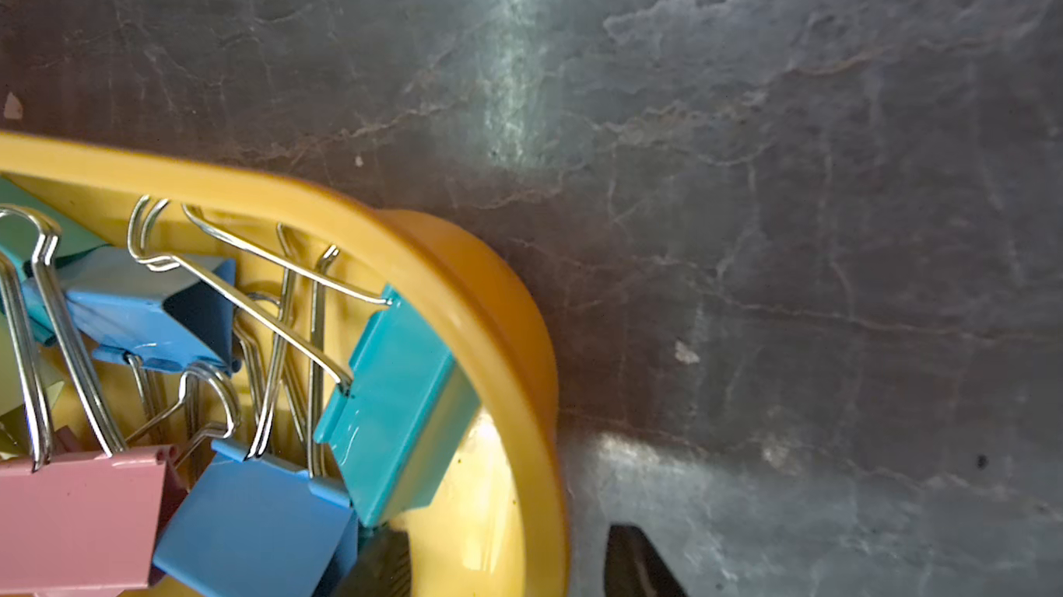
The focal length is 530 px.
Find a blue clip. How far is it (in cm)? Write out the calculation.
Position in the image: (393, 429)
Endpoints: (349, 391), (457, 447)
Span in pixels = √((457 - 349)² + (447 - 391)²) = 122 px
Real span ≈ 2.9 cm
Depth = focal length × real span / span in pixels = 530 × 2.9 / 122 = 12.6 cm
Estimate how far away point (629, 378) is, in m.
0.130
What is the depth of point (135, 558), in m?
0.137
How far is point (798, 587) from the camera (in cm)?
12.7
